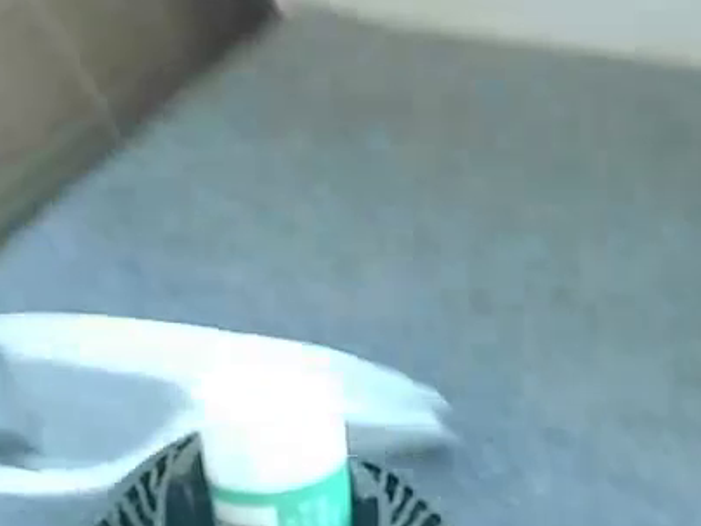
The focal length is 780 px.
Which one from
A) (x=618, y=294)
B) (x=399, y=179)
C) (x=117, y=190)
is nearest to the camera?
(x=618, y=294)

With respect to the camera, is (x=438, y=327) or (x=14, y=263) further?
(x=14, y=263)

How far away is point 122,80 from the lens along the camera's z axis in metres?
0.654

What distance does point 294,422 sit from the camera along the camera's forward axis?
10.5 cm

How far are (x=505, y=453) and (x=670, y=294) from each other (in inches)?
4.52

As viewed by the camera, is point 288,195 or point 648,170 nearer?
point 648,170

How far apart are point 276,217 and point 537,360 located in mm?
217

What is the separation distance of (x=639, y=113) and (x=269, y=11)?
0.383 m

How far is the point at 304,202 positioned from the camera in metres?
0.528

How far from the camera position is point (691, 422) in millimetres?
331

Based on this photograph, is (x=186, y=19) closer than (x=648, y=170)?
No

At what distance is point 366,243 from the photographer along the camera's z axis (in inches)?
18.81

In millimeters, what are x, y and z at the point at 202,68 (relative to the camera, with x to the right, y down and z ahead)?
(-131, -171, 702)

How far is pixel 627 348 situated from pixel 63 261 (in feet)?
1.314

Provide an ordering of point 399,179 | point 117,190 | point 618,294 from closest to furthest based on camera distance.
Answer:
point 618,294
point 399,179
point 117,190

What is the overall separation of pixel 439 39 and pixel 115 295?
1.025 feet

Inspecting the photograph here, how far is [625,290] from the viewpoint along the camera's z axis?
1.284ft

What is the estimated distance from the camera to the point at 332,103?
1.983 ft

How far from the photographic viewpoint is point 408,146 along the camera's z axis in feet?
1.751

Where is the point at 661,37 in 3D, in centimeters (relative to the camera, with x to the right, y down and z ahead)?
(18.9, -13.6, 49.5)

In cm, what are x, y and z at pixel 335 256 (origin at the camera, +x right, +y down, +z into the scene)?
(-0.9, -0.4, 47.9)

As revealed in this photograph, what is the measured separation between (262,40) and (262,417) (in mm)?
655

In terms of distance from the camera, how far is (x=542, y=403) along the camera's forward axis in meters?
0.359
